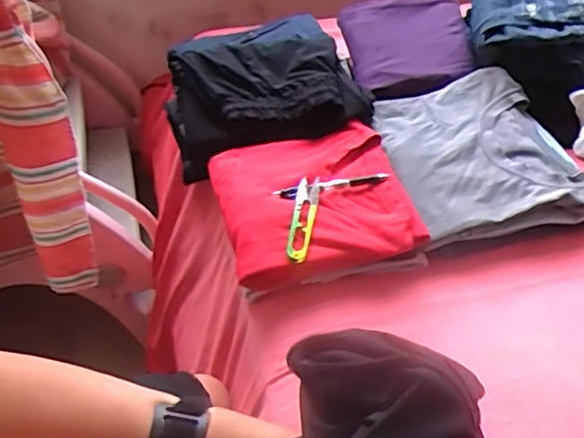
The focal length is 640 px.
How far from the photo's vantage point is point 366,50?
3.245 ft

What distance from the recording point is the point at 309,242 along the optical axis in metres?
0.724

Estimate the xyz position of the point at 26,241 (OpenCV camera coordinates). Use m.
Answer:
(-0.392, 0.033, 0.949)

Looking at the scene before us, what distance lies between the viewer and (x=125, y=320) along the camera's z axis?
1192 millimetres

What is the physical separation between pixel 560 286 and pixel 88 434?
1.839ft

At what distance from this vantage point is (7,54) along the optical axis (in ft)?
2.538

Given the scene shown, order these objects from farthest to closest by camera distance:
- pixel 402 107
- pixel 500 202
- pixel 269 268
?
pixel 402 107, pixel 500 202, pixel 269 268

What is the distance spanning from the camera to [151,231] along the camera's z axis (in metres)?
1.059

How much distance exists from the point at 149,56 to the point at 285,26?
451 millimetres

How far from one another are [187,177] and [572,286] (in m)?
0.533

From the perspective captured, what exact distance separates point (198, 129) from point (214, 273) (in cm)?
19.9

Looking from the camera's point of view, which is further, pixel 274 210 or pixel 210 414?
pixel 274 210

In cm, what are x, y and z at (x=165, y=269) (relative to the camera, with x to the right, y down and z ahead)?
(-20.3, 8.1, 102.4)

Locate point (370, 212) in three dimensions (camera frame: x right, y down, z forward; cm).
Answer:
(9.2, -0.7, 75.2)

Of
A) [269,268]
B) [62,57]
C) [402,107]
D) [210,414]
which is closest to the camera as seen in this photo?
[210,414]

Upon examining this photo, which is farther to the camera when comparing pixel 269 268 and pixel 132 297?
pixel 132 297

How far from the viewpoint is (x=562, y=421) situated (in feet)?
2.013

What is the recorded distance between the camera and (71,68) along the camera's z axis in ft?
3.953

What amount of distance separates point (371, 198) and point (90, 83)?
2.491ft

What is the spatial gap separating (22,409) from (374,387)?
0.761ft

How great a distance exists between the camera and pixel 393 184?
78.3cm

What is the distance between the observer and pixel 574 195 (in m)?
0.777
